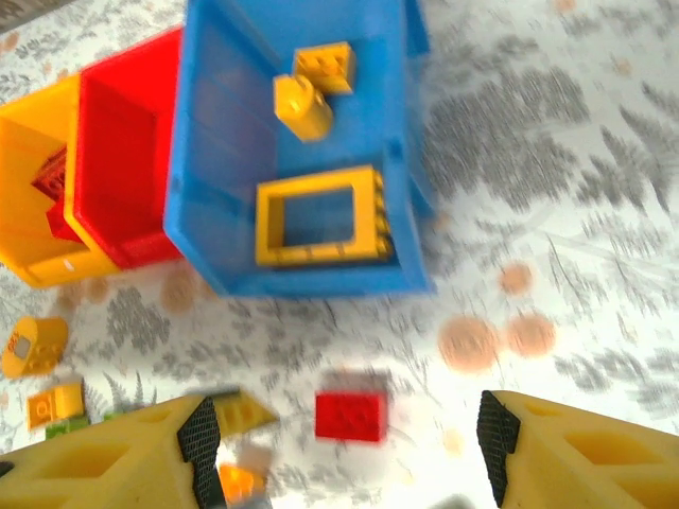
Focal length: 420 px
Keeping the blue container seen at [231, 147] where it is, which way must the orange lego seen at [36, 345] be moved to reach it, right or left?
right
If someone slid the orange lego seen at [36, 345] over to the blue container seen at [231, 147], would it travel up or down in the frame?
up
